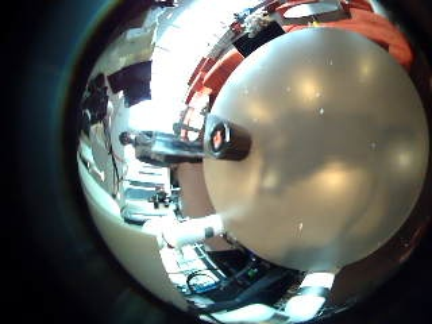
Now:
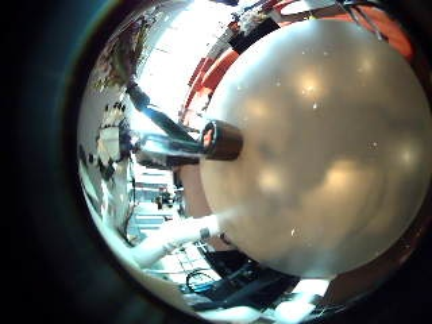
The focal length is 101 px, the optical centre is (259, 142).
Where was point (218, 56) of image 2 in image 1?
[219, 56]
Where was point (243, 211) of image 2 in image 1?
[247, 210]
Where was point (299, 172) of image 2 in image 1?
[303, 170]
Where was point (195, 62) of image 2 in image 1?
[195, 62]
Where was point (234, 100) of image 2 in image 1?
[238, 101]
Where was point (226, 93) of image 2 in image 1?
[230, 94]
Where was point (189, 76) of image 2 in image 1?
[189, 75]
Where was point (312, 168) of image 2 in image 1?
[316, 166]
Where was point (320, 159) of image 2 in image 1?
[323, 158]
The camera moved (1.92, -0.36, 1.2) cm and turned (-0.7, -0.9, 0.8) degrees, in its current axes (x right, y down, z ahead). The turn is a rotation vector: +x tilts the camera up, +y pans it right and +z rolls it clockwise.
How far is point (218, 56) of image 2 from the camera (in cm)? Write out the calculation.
Same point in image 1: (219, 56)
Lens distortion: too large to triangulate
Estimated depth ~ 357.6 cm
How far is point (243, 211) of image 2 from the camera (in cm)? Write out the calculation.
Same point in image 1: (247, 210)
Lens distortion: too large to triangulate
Estimated depth ~ 25.5 cm
